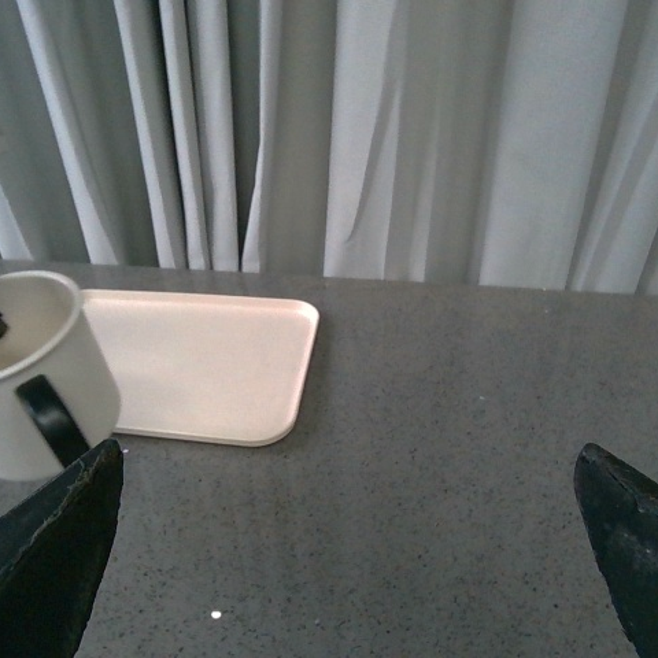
The forward distance from the fingertips along the gripper's axis to the mug located at x=28, y=398 is 15.2 cm.
The lateral move that lines the hand up with the mug located at x=28, y=398 is 15.2 cm left.
